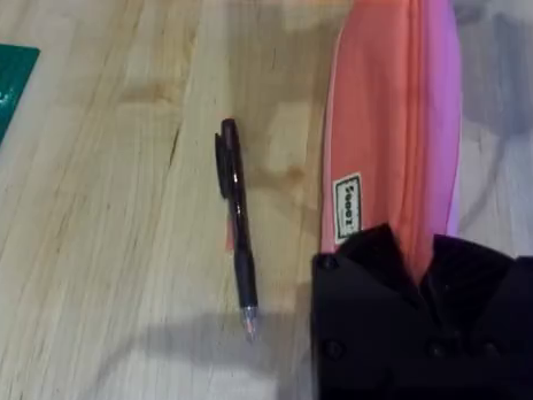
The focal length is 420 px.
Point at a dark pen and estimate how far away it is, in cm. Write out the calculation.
Position in the image: (237, 224)
Opposite edges: (223, 120), (249, 333)
Apparent span = sqrt((249 - 223)^2 + (333 - 120)^2) = 215 px
True span: about 14.0 cm
Depth = focal length * true span / apparent span = 420 * 14.0 / 215 = 27.3 cm
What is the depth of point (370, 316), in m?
0.13
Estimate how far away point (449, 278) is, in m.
0.16
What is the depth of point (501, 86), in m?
0.31
